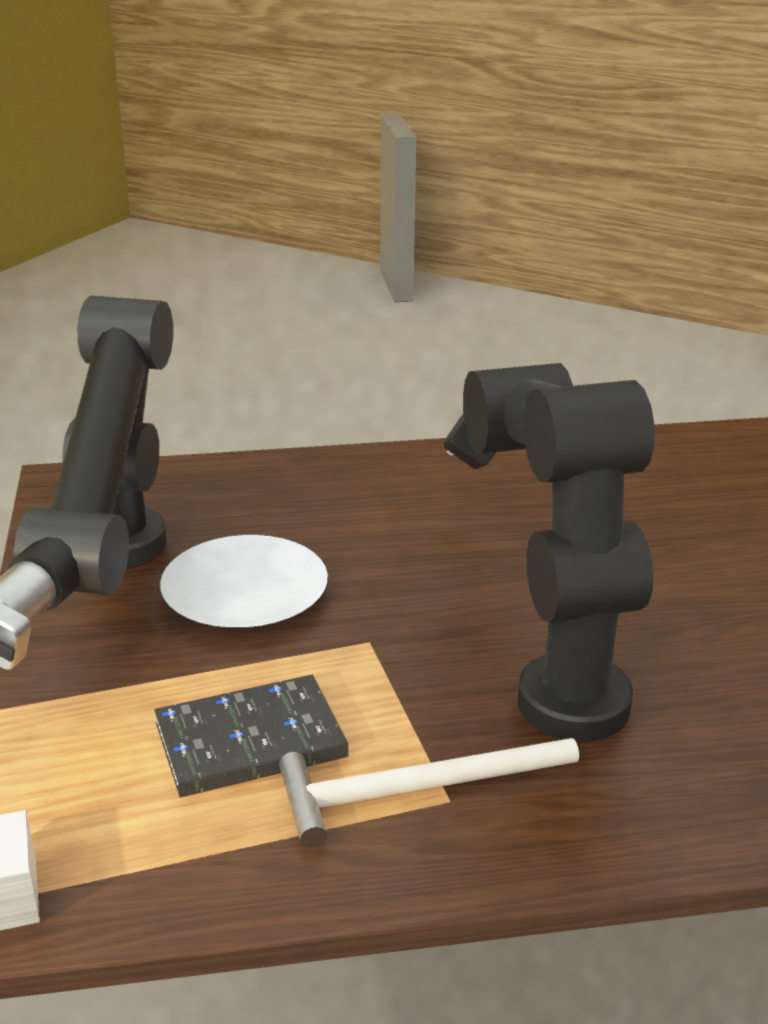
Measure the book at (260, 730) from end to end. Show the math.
Real size ≈ 18.3 cm
Edge pixels: (165, 753), (332, 713)
Size in pixels = sqrt((332 - 165)^2 + (753 - 713)^2) = 172 px
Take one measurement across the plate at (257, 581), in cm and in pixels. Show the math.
Real size ≈ 20.8 cm
Edge pixels: (161, 581), (326, 581)
Size in pixels = 326 - 161 = 165 px
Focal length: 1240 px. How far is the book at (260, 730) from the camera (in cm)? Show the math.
Depth = focal length * real size / size in pixels = 1240 * 18.3 / 172 = 131.9 cm
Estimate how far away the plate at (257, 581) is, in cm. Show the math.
Depth = focal length * real size / size in pixels = 1240 * 20.8 / 165 = 156.3 cm
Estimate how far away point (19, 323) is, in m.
4.192
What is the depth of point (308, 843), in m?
1.197
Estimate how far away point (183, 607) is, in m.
1.522
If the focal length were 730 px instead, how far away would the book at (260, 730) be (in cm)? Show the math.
Depth = focal length * real size / size in pixels = 730 * 18.3 / 172 = 77.7 cm
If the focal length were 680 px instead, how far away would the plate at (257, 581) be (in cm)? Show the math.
Depth = focal length * real size / size in pixels = 680 * 20.8 / 165 = 85.7 cm
